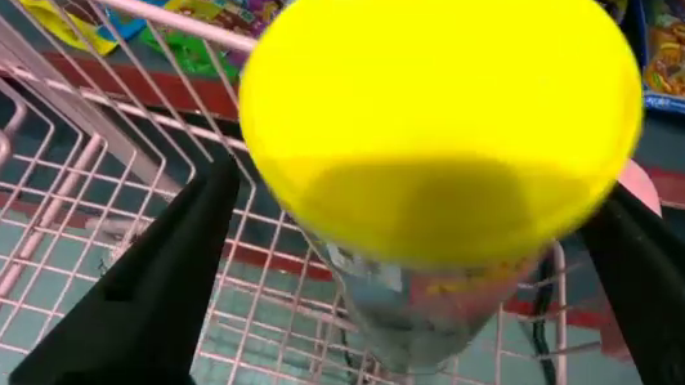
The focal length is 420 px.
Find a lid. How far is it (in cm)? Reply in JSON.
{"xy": [438, 106], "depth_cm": 6.5}
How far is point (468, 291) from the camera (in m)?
0.078
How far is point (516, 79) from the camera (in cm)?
6.6
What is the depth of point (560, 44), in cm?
6.9
